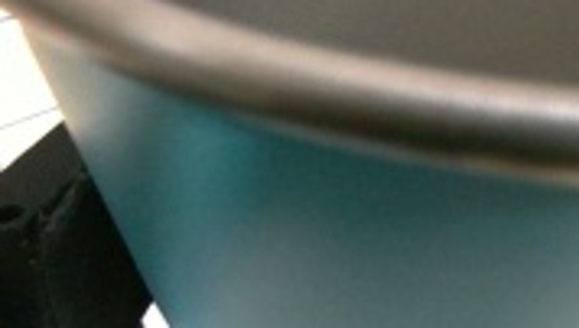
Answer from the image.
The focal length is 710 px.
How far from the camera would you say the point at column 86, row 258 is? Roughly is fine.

3 inches

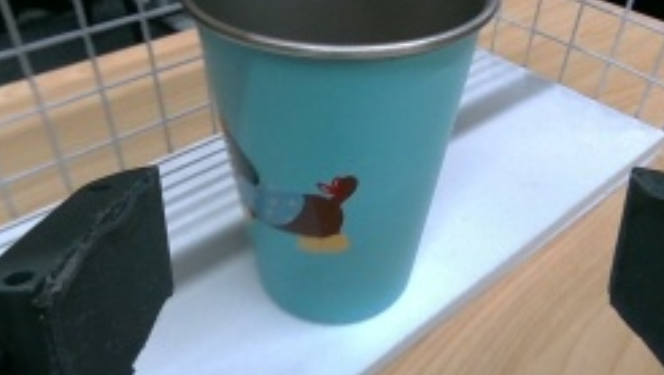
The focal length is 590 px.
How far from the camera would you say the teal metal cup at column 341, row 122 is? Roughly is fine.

6 inches

